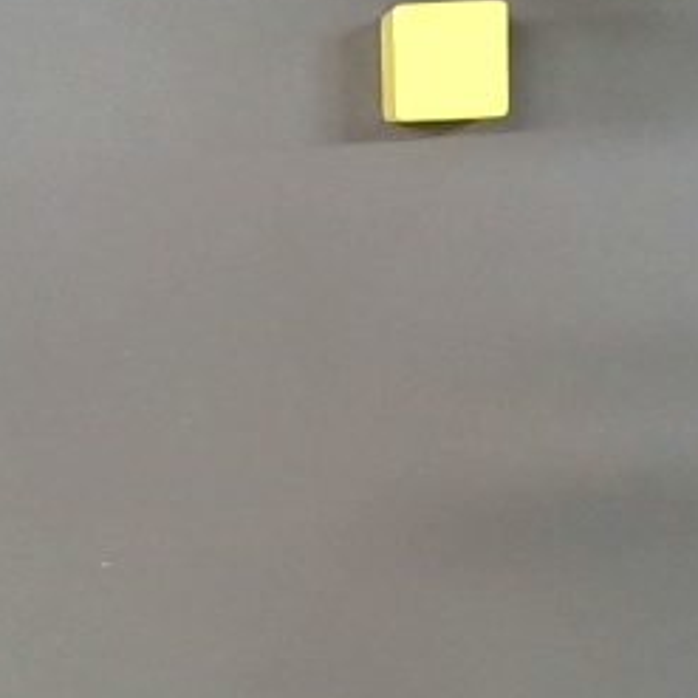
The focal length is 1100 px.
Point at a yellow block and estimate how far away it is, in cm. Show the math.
Pixel: (445, 46)
Opposite edges: (382, 62), (507, 62)
Apparent size = 507 - 382 = 125 px
True size ≈ 5.3 cm
Depth = focal length × true size / apparent size = 1100 × 5.3 / 125 = 46.6 cm
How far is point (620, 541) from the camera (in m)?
0.565
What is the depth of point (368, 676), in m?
0.584
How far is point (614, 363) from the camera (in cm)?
54.7
